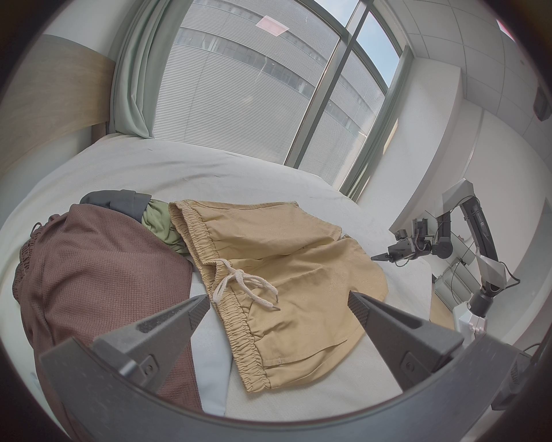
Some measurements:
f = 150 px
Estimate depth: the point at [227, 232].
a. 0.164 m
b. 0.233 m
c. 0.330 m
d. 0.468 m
b
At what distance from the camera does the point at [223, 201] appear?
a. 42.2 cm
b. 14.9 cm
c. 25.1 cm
a
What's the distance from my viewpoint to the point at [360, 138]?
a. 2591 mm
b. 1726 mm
b
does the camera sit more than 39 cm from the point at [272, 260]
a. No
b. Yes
a
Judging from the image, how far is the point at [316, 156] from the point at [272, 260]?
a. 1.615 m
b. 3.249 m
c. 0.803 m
a
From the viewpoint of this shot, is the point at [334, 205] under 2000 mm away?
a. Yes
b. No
a
